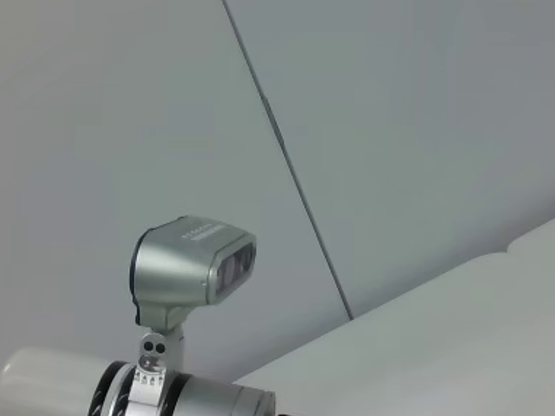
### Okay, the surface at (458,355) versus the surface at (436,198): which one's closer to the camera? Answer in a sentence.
The nearer to the camera, of the surface at (458,355) and the surface at (436,198), is the surface at (458,355).

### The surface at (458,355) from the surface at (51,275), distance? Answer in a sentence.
Taking depth into account, the surface at (458,355) and the surface at (51,275) are 34.5 cm apart.

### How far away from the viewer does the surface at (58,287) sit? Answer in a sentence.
In this image, the depth of the surface at (58,287) is roughly 76.1 cm.

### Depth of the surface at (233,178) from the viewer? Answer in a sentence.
Measured from the camera, the surface at (233,178) is 79.1 cm away.

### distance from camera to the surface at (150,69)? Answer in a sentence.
Relative to the camera, the surface at (150,69) sits at a depth of 75.2 cm.

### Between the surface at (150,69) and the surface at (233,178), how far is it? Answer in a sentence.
The Euclidean distance from the surface at (233,178) to the surface at (150,69) measures 12.1 cm.

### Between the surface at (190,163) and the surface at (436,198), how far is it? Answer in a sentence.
The surface at (190,163) lies at a distance from the surface at (436,198) of about 24.5 cm.

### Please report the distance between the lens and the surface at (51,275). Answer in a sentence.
The surface at (51,275) appears at a camera distance of 75.8 cm.

